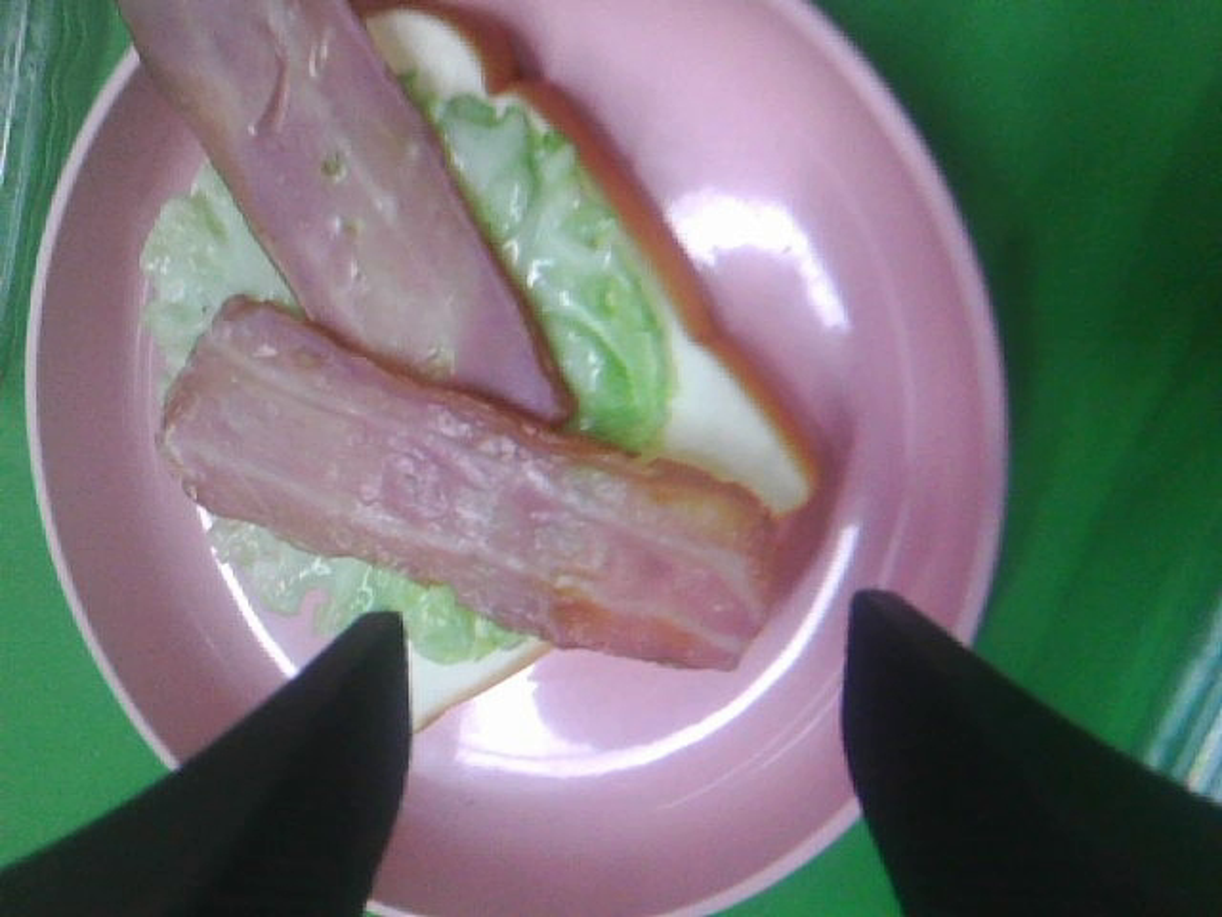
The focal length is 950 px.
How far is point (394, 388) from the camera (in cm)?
18.9
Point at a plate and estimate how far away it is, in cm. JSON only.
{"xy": [600, 784], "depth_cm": 21.7}
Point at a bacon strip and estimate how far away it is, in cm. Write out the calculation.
Pixel: (579, 543)
Endpoints: (175, 383), (766, 612)
Size in pixels = sqrt((766 - 175)^2 + (612 - 383)^2) = 634 px
Physical size: about 13.2 cm
Distance from the camera = focal length * physical size / size in pixels = 950 * 13.2 / 634 = 19.8 cm
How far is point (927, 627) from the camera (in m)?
0.108
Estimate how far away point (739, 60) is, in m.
0.176
